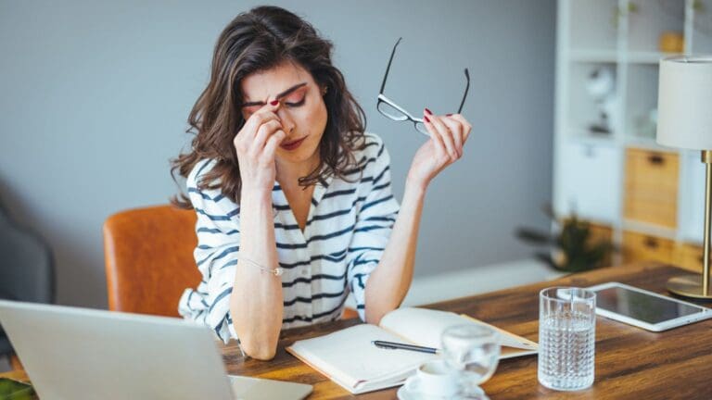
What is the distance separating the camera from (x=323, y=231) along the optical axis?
1.78m

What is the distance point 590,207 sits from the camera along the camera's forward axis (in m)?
3.88

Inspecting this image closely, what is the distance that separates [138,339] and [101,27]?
2.18m

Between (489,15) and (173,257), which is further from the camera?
(489,15)

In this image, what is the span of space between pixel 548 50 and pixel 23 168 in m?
2.46

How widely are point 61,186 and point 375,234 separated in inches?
63.4

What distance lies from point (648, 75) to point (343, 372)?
2.74m

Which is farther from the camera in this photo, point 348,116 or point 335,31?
point 335,31

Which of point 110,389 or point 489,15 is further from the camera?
point 489,15

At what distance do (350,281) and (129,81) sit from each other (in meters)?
1.60

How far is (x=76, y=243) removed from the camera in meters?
3.04

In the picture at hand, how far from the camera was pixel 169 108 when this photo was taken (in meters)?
3.14

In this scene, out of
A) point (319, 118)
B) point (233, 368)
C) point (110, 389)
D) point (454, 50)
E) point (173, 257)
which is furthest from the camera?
point (454, 50)

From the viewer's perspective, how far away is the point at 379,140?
1932mm

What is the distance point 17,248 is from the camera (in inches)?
104

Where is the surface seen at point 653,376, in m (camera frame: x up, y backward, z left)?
(-0.28, -1.30, -0.46)

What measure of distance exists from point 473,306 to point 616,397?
49 cm

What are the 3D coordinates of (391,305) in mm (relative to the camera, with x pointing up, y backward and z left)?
(-215, -1707, -73)

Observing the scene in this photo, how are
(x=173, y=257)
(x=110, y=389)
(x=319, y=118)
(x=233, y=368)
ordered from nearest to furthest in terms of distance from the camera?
(x=110, y=389), (x=233, y=368), (x=319, y=118), (x=173, y=257)

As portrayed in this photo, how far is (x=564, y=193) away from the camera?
396 centimetres

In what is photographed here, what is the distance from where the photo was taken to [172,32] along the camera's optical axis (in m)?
3.11

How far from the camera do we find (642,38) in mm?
3586

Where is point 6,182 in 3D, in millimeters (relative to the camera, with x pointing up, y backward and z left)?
(60, -2900, 1213)
